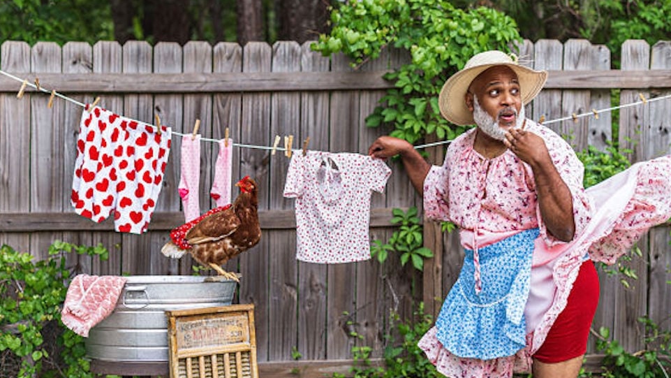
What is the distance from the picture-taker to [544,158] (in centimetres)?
271

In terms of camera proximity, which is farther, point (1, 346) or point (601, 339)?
point (601, 339)

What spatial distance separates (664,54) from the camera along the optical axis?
4.67 metres

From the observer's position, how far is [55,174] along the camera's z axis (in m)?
4.44

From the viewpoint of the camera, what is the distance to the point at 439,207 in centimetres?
343

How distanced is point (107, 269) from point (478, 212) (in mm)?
2328

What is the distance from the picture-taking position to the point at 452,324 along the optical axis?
3.11 meters

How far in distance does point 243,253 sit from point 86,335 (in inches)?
46.6

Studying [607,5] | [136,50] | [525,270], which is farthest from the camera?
[607,5]

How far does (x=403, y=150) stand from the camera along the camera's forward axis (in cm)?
363

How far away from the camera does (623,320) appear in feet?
15.6

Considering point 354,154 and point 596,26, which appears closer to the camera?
point 354,154

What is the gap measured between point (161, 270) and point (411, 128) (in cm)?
158

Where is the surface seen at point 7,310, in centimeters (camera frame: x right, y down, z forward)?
(-153, 57, 385)

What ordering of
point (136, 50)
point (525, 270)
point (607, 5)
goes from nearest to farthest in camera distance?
point (525, 270) < point (136, 50) < point (607, 5)

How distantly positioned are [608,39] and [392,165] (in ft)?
11.5

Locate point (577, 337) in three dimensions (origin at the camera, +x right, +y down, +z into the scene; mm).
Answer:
(869, 531, 2958)

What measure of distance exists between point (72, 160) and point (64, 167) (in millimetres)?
56

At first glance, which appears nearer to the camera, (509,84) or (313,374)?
(509,84)

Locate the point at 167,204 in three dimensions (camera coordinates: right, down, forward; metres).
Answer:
(-0.91, 0.08, 4.50)

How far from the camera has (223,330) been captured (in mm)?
3756

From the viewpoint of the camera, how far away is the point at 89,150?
13.3 feet

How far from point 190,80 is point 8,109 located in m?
0.98
